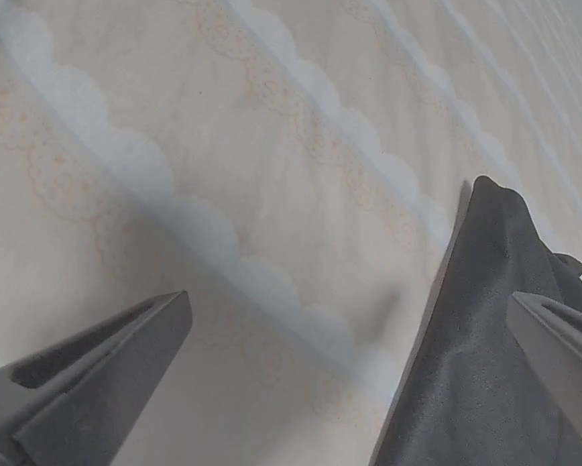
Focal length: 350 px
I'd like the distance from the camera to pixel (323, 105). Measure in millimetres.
138 millimetres
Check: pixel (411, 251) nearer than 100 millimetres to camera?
No
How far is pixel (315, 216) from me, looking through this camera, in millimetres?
132 millimetres
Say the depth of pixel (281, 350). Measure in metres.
0.121 metres
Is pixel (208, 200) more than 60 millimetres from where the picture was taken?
Yes
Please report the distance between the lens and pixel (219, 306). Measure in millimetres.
112 millimetres
